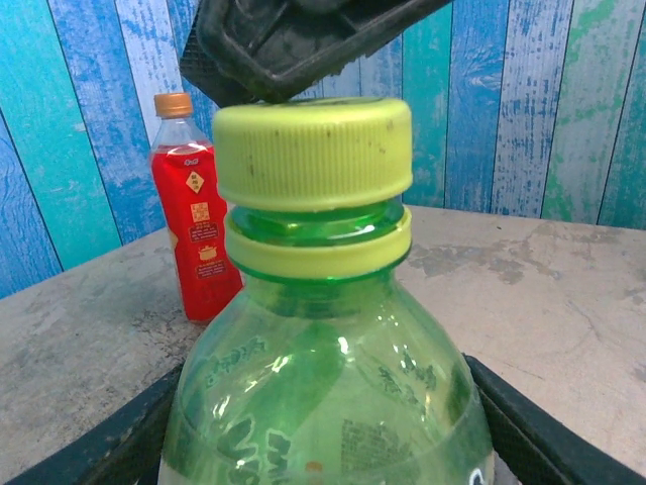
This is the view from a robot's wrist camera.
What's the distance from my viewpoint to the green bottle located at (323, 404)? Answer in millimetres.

62

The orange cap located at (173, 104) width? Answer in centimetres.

2.1

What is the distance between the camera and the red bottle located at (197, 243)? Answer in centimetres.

36.7

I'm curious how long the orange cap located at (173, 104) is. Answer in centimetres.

3.0

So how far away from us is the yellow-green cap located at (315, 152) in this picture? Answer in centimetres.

5.6

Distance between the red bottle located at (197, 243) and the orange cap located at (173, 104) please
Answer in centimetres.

12.3

